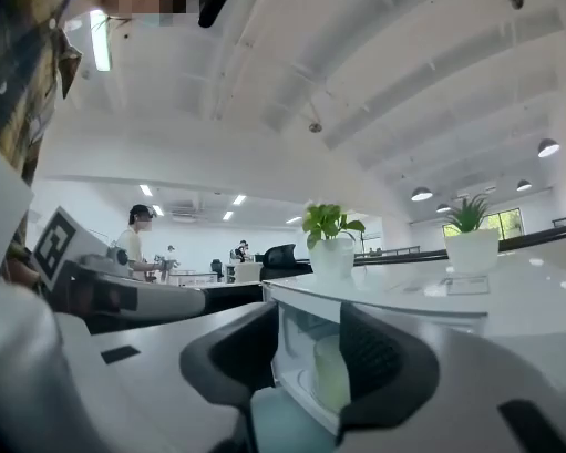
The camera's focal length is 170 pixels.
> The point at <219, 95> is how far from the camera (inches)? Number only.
86.0
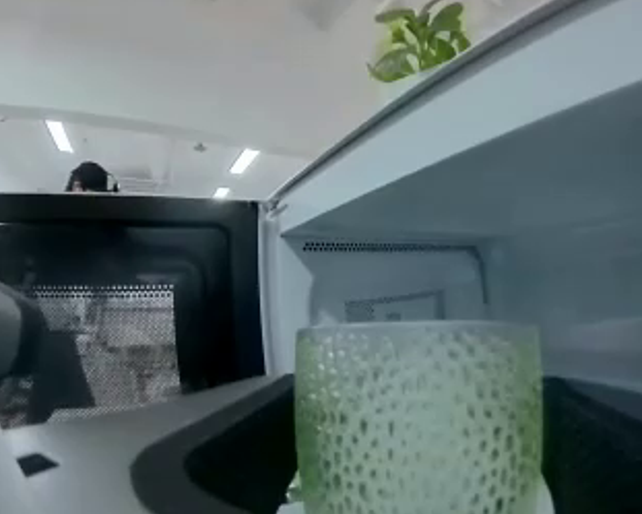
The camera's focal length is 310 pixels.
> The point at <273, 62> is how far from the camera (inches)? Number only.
108.5
